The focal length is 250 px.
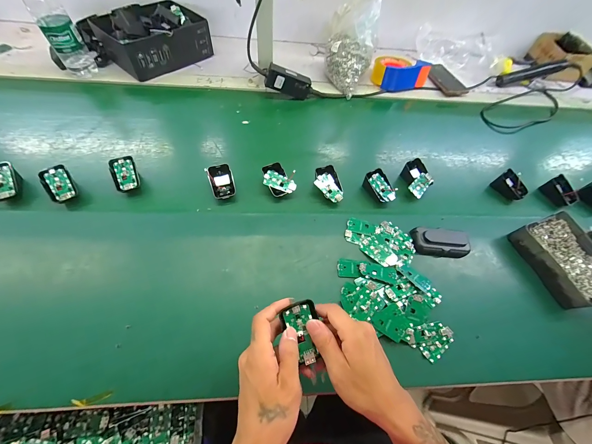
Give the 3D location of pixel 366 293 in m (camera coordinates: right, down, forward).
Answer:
(0.117, 0.120, 0.424)

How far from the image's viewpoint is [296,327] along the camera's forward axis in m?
0.29

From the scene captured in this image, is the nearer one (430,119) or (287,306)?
(287,306)

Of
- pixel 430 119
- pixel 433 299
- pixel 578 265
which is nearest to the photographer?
pixel 433 299

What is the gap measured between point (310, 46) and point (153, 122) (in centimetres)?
57.9

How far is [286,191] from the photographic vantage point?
0.51 metres

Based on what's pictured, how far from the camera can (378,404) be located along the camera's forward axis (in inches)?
9.90

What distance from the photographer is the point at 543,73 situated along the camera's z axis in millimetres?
813

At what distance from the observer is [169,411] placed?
16.49 inches

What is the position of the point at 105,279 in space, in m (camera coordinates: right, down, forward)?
(-0.308, 0.093, 0.410)

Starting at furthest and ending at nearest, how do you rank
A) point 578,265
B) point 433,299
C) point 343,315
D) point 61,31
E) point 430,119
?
point 430,119 → point 61,31 → point 578,265 → point 433,299 → point 343,315

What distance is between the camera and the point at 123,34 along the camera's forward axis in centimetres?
63.2

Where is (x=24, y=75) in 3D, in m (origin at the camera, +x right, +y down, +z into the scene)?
(-0.688, -0.370, 0.644)

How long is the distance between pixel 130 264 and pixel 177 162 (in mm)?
235

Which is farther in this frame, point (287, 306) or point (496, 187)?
point (496, 187)

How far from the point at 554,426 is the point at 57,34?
1454 millimetres

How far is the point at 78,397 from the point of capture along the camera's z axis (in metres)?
0.34

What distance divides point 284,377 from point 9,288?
1.481 ft

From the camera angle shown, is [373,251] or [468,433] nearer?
[373,251]

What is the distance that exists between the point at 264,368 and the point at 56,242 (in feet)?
1.46

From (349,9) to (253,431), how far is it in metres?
0.95

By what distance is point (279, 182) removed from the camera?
0.51m

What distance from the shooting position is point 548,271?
474 millimetres
